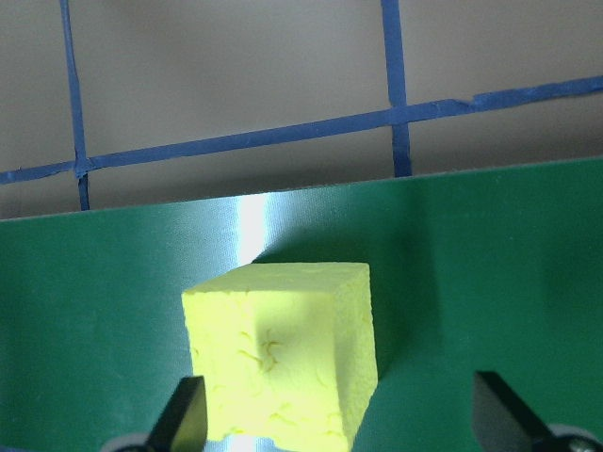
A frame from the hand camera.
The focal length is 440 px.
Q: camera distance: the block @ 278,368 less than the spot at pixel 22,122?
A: Yes
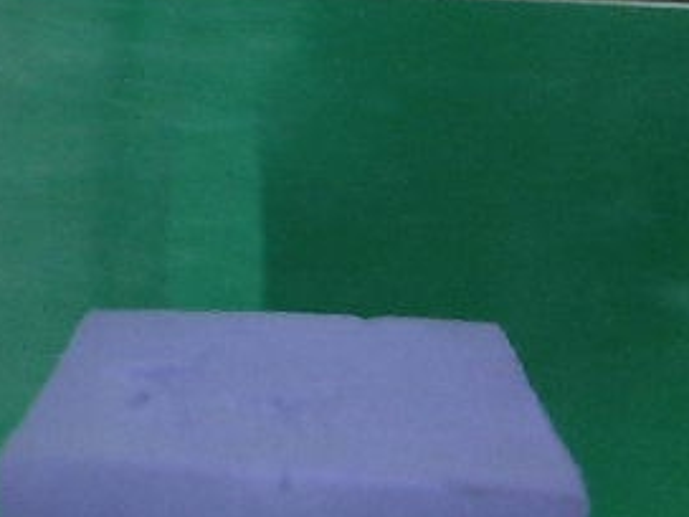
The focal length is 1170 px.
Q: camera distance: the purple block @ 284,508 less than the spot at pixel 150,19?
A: Yes
